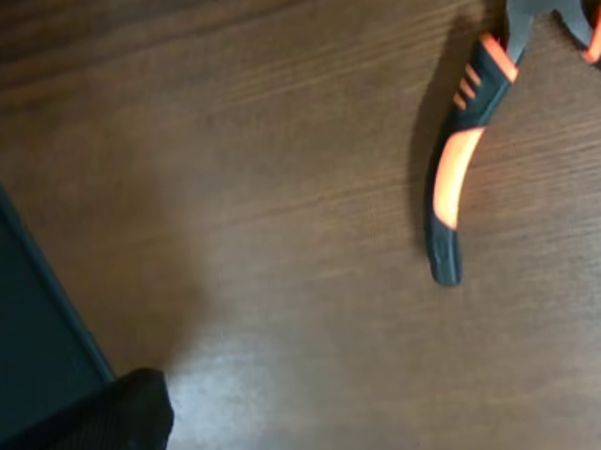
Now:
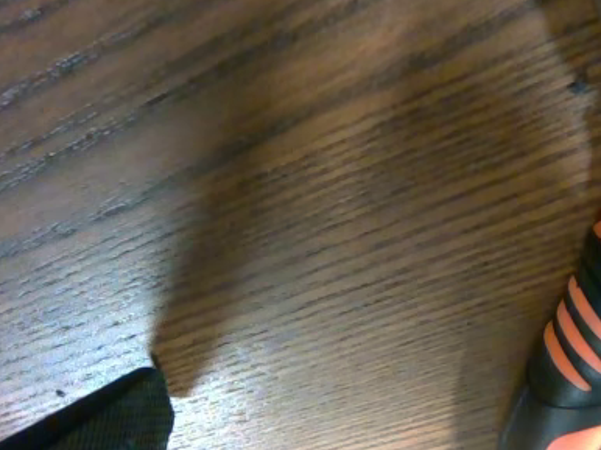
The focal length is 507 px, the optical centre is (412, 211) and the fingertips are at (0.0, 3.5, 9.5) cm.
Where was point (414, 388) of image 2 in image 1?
[390, 139]
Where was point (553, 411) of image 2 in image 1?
[452, 125]
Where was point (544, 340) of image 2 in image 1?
[453, 100]
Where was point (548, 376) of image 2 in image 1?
[454, 115]
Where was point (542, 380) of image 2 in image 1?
[452, 121]
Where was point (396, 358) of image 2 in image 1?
[382, 117]
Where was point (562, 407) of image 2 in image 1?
[456, 120]
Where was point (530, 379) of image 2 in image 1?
[447, 122]
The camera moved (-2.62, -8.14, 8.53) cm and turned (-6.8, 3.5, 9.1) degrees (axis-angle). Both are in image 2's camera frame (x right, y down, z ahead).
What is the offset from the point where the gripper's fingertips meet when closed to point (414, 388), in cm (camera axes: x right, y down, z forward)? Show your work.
Match in image 1: (390, 139)
Lens distortion: small
With the camera's turn undone = (390, 139) rotated by (6.8, -3.5, -9.1) degrees = (342, 83)
Parallax in y = 83 - 388 = -305 px
Pixels from centre = 83 - 211 = -128 px
Depth = (focal length * move down - pixels from centre * move ahead) / parallax = (507 * (-8.14) - (-128) * 8.53) / (-305) = (-4126.98 - (-1091.84)) / (-305) = -3035.14 / (-305) = 10.0 cm
Right of the camera = (x - centre x) * depth / focal length = (414 - 412) * 10.0 / 507 = 0.0 cm
Down from the camera = (y - centre y) * depth / focal length = (388 - 211) * 10.0 / 507 = 3.5 cm
From the fingertips = (right, down, depth) - fingertips = (0.0, 3.5, 10.0) - (0.0, 3.5, 9.5) = (0.0, 0.0, 0.5) cm
Would closing now pinch that exact spot? yes
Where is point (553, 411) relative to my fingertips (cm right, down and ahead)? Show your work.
Match in image 1: (452, 125)
Lens distortion: small
With the camera's turn undone = (452, 125) rotated by (6.8, -3.5, -9.1) degrees = (402, 59)
Parallax in y = 59 - 411 = -352 px
Pixels from centre = 59 - 211 = -152 px
Depth = (focal length * move down - pixels from centre * move ahead) / parallax = (507 * (-8.14) - (-152) * 8.53) / (-352) = (-4126.98 - (-1296.56)) / (-352) = -2830.42 / (-352) = 8.0 cm
Right of the camera = (x - centre x) * depth / focal length = (553 - 412) * 8.0 / 507 = 2.2 cm
Down from the camera = (y - centre y) * depth / focal length = (411 - 211) * 8.0 / 507 = 3.2 cm
From the fingertips = (right, down, depth) - fingertips = (2.2, 3.2, 8.0) - (0.0, 3.5, 9.5) = (2.2, -0.3, -1.5) cm
Would closing now pinch that exact spot? maybe
